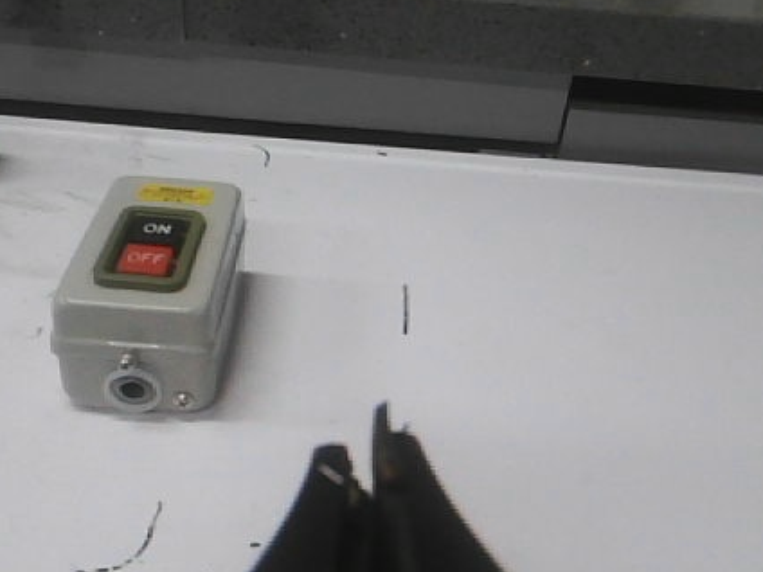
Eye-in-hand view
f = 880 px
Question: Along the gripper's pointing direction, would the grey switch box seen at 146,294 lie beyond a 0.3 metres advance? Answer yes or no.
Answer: No

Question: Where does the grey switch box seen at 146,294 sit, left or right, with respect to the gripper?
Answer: Left

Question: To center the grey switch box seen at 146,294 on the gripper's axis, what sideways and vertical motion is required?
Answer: Left 0.077 metres / down 0.047 metres

